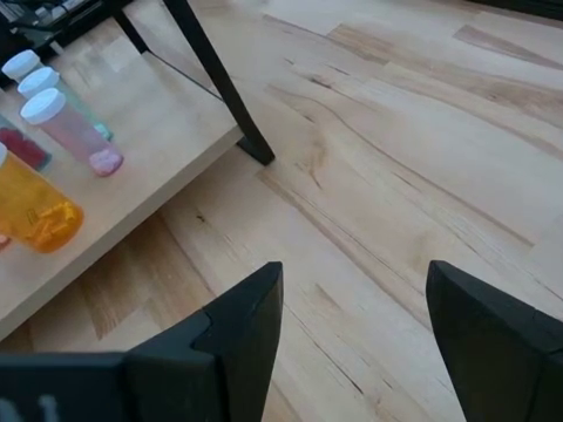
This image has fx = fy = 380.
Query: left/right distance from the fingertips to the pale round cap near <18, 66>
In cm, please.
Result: Something like 27 cm left.
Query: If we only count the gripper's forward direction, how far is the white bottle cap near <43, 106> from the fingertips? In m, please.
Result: Estimated 0.15 m.
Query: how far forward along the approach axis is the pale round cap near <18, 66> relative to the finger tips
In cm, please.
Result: 26 cm more.
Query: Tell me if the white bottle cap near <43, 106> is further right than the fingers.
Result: No.
